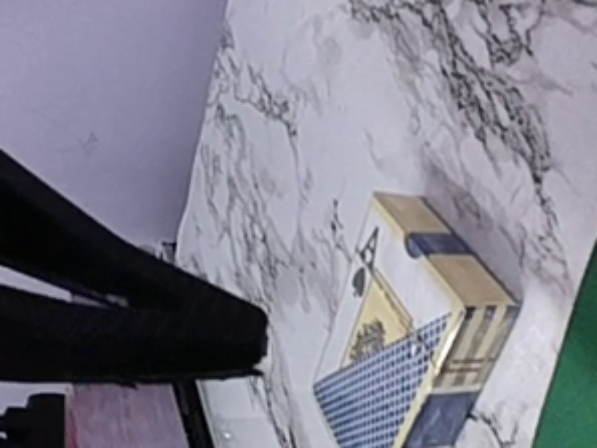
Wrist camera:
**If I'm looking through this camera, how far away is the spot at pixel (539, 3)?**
185 millimetres.

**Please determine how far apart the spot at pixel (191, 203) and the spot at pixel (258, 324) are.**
442 millimetres.

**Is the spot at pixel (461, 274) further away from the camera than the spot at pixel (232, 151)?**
No.

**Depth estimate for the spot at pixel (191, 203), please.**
550 millimetres.

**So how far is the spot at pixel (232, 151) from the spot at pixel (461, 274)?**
286 millimetres.

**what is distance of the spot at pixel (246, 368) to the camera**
111 millimetres.

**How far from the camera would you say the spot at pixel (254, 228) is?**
407 millimetres.

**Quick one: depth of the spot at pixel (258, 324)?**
116 millimetres.

